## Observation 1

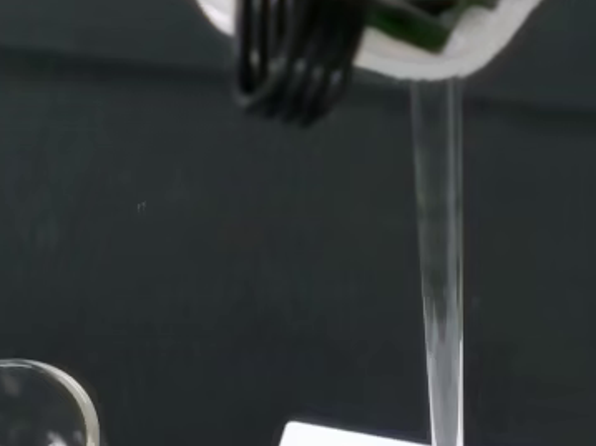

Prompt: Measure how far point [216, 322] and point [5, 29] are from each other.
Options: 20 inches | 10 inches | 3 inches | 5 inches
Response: 10 inches

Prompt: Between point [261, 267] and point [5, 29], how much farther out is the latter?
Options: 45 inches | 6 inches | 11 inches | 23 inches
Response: 6 inches

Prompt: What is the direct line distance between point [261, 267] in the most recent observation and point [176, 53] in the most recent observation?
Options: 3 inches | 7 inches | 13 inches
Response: 7 inches

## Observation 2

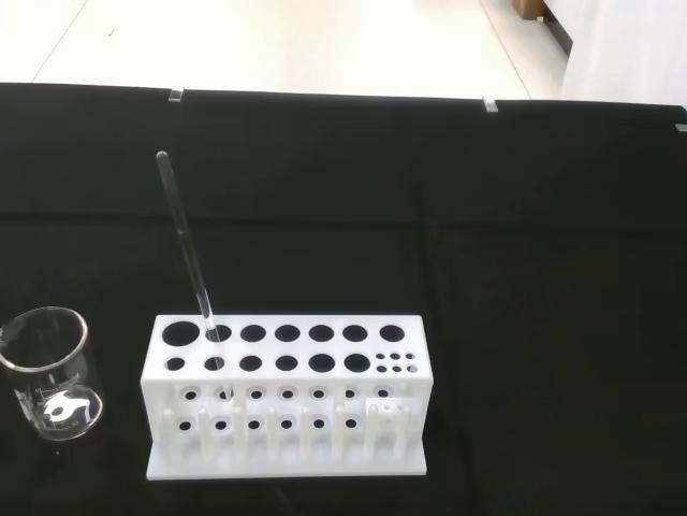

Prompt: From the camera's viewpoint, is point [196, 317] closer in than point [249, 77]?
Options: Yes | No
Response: Yes

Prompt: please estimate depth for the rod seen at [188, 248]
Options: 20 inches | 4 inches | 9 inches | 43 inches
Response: 20 inches

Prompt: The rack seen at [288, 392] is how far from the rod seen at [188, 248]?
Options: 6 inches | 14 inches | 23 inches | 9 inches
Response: 6 inches

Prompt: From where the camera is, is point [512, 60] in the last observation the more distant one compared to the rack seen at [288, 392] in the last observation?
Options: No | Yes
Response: Yes

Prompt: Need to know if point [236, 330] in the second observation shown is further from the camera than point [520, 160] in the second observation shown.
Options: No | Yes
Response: No

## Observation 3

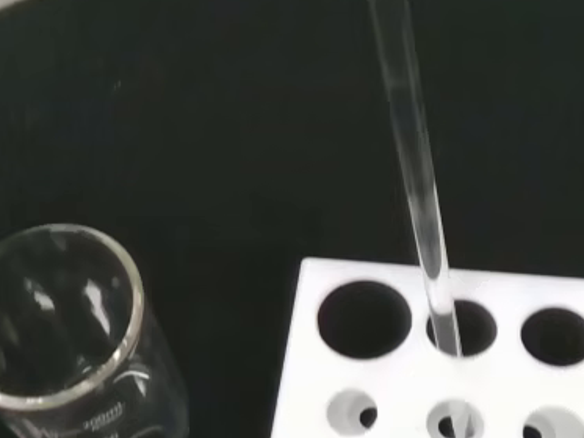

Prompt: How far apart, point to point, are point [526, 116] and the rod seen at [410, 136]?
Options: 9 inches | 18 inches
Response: 9 inches

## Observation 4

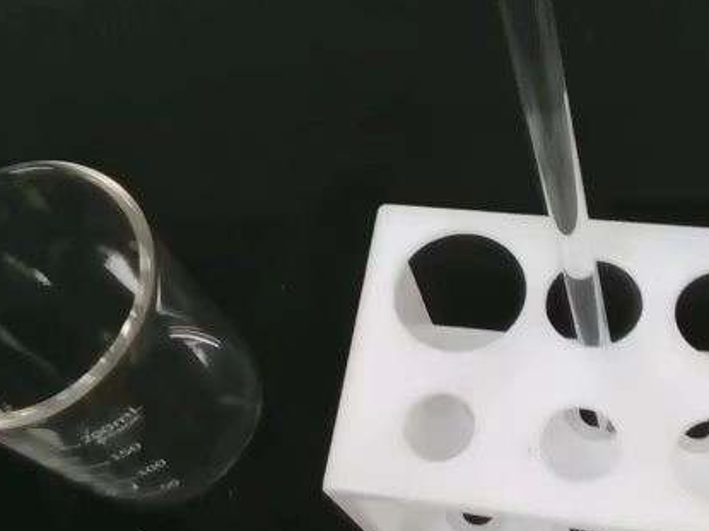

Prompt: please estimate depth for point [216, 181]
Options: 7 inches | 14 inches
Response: 14 inches

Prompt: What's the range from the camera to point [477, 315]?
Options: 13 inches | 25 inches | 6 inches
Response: 13 inches

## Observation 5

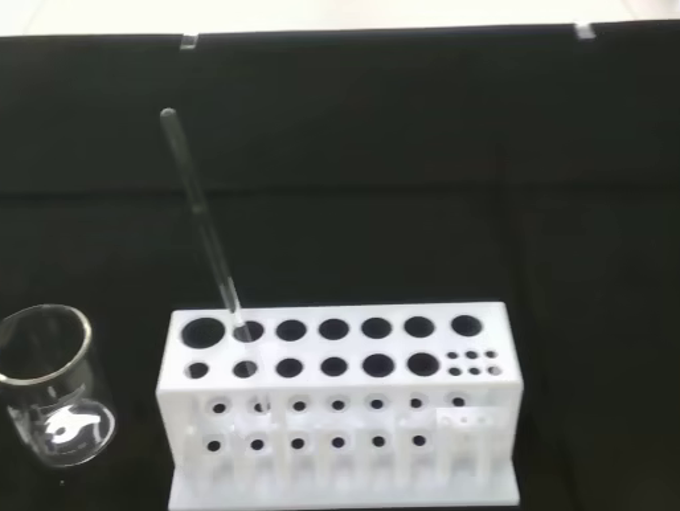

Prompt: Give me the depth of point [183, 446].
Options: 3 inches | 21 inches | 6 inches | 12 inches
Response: 21 inches

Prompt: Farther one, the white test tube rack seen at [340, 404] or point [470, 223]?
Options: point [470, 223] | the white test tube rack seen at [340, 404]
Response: point [470, 223]

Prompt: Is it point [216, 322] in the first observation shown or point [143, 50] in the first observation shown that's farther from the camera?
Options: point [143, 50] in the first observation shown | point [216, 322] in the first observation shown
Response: point [143, 50] in the first observation shown

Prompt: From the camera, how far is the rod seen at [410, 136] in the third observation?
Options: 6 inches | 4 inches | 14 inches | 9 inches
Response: 9 inches

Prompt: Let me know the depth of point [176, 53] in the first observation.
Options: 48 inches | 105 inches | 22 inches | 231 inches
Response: 22 inches

